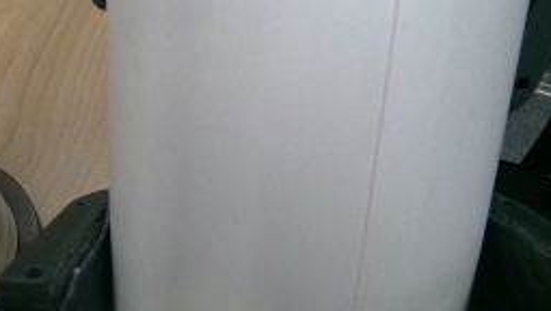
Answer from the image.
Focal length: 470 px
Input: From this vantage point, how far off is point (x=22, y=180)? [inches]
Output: 8.4in
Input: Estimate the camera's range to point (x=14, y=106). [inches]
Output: 9.3in
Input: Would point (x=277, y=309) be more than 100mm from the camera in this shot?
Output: no
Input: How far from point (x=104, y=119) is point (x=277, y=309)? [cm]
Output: 20.8cm
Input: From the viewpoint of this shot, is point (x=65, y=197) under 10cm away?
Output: no
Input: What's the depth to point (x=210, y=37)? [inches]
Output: 2.2in
